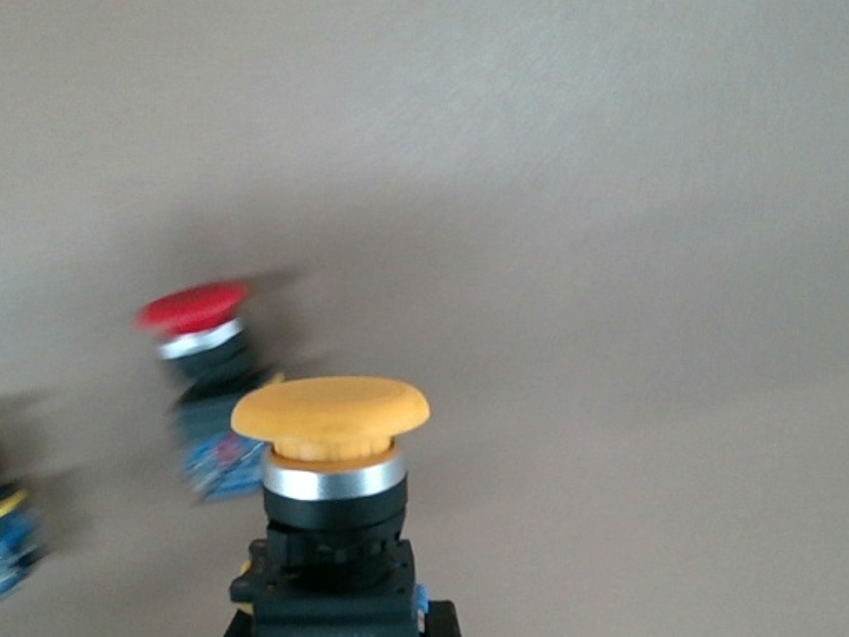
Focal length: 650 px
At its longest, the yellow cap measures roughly 39 millimetres.
